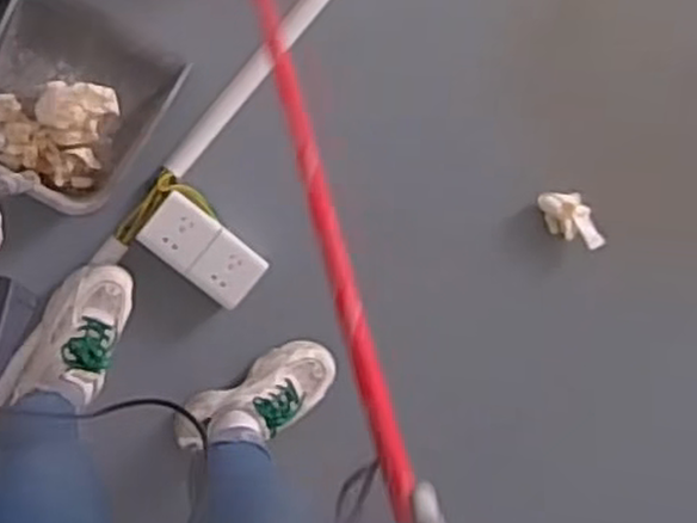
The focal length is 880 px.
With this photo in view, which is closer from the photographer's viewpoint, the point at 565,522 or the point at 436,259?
the point at 436,259

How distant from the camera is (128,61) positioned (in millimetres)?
1202

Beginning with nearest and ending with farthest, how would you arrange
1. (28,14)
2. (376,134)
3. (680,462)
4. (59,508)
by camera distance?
(59,508) → (28,14) → (376,134) → (680,462)

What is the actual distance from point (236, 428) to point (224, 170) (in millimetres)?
371

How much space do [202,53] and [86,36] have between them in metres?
0.162

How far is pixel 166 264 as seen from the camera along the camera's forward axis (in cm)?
123.8

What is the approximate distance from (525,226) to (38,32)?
813mm

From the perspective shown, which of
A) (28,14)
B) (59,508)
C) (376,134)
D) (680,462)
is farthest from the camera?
(680,462)

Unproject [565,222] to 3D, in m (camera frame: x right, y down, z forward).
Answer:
(0.314, -0.058, 1.378)

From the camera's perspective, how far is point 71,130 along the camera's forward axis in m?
1.167

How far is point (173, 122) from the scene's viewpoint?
4.000ft

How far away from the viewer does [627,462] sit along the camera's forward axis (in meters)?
1.978

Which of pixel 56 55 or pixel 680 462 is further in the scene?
pixel 680 462

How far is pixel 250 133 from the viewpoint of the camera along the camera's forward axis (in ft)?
4.166

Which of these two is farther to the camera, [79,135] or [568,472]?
[568,472]

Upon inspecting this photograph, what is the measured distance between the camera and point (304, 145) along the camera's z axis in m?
0.856

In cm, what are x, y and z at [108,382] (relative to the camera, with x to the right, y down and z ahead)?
(-34.7, 17.6, 124.4)

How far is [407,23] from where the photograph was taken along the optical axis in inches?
54.93

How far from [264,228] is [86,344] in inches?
12.33

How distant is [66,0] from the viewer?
3.813 feet

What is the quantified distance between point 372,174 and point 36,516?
0.970 metres

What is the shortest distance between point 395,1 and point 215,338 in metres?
0.584

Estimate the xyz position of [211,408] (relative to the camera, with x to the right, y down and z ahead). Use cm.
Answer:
(-20.1, 21.6, 128.4)
